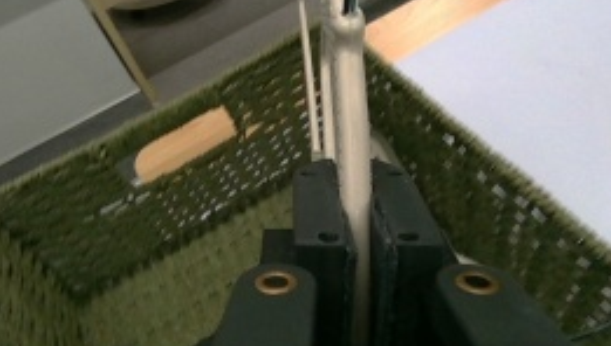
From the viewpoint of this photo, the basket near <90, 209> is 13.3 inches away.
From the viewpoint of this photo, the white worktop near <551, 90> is 16.5 inches away.
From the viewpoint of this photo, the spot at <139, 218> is 14.2 inches away.
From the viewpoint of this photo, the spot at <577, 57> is 17.2 inches away.
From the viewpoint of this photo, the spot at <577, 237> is 8.3 inches away.
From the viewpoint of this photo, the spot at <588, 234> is 8.1 inches away.
